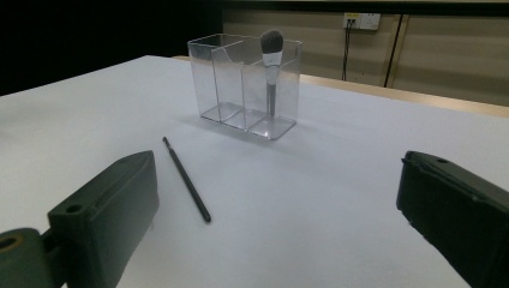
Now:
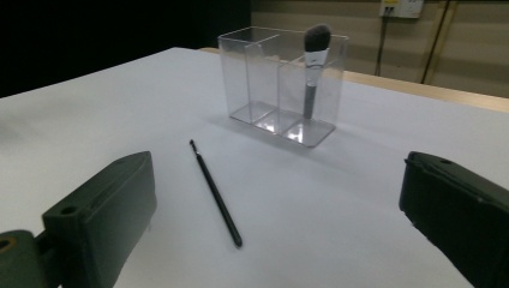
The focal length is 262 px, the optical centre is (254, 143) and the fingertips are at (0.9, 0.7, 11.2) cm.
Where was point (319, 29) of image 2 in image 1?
[273, 34]
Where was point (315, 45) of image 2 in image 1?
[270, 47]
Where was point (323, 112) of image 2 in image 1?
[283, 108]
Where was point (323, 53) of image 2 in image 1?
[278, 55]
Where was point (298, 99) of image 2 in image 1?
[262, 98]
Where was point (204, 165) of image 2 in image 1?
[176, 158]
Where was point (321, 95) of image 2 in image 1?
[280, 93]
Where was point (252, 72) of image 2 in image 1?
[219, 74]
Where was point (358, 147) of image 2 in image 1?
[316, 138]
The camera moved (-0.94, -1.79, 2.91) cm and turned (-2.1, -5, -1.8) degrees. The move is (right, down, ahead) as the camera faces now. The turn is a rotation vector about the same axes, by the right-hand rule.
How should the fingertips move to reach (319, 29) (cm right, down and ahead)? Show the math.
Match in image 1: (273, 34)
Lens distortion: small
Without the rotation = (273, 34) rotated by (2.1, 5, 1.8) degrees = (300, 22)
Shift in x = 300 - 319 = -19 px
Pixels from centre = 300 - 254 = 46 px
Depth = (focal length * move right - pixels from centre * move ahead) / shift = (262 * (-0.94) - 46 * 2.91) / (-19) = (-246.28 - 133.86) / (-19) = -380.14 / (-19) = 20.0 cm
Right of the camera ~ 5.1 cm
Down from the camera ~ -8.8 cm
From the fingertips = (right, down, depth) - fingertips = (5.1, -8.8, 20.0) - (0.9, 0.7, 11.2) = (4.2, -9.5, 8.8) cm
Is that point where the fingertips would close? no
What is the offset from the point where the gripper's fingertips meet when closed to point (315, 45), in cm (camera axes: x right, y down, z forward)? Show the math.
Match in image 1: (270, 47)
Lens distortion: small
Without the rotation = (270, 47) rotated by (2.1, 5, 1.8) degrees = (297, 36)
Shift in x = 297 - 315 = -18 px
Pixels from centre = 297 - 254 = 43 px
Depth = (focal length * move right - pixels from centre * move ahead) / shift = (262 * (-0.94) - 43 * 2.91) / (-18) = (-246.28 - 125.13) / (-18) = -371.41 / (-18) = 20.6 cm
Right of the camera = (x - centre x) * depth / focal length = (315 - 254) * 20.6 / 262 = 4.8 cm
Down from the camera = (y - centre y) * depth / focal length = (45 - 143) * 20.6 / 262 = -7.7 cm
From the fingertips = (right, down, depth) - fingertips = (4.8, -7.7, 20.6) - (0.9, 0.7, 11.2) = (3.9, -8.4, 9.4) cm
Is that point where the fingertips would close? no
